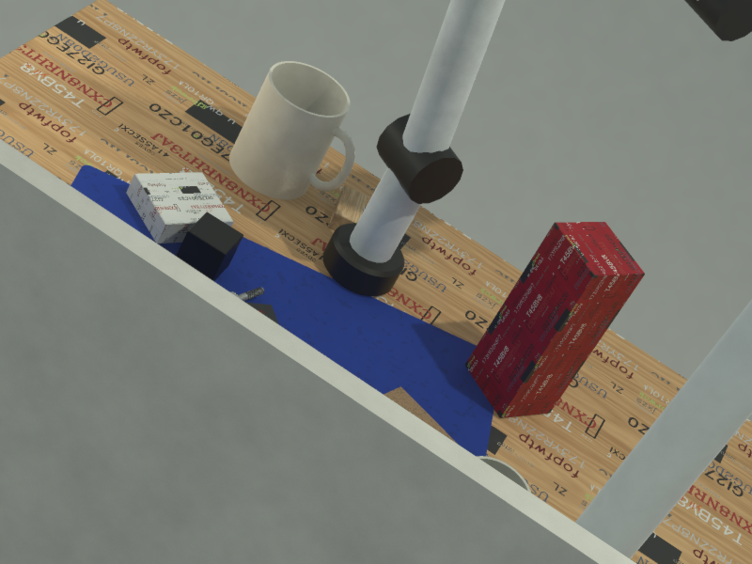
> How far is the block seen at (210, 245) from where the picture was taken (feet)?
Approximately 5.6 feet.
> What is the depth value of pixel (589, 109) (feet)?
Somewhere near 13.7 feet.
> Is the mug seen at (292, 133) at a shallower depth than pixel (586, 563)? Return a boolean.
false
> How far from the camera would you say pixel (209, 262) is (feet)?
Roughly 5.6 feet.
> how far away is the box seen at (174, 203) from the camera in this shot
Measure in feet.
Looks like 5.8 feet.
